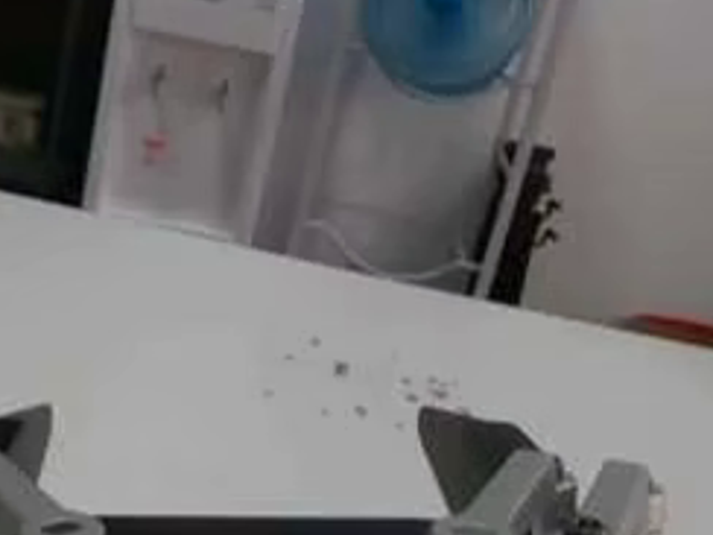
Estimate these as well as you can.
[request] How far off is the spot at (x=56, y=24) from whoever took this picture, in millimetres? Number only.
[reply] 1786
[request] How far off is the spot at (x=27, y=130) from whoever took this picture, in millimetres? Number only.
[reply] 1780
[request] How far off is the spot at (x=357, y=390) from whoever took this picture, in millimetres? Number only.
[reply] 530
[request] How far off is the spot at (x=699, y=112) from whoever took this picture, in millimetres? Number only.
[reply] 1992
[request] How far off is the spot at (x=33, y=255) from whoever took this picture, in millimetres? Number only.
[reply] 573
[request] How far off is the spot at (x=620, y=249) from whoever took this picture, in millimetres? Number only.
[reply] 2094
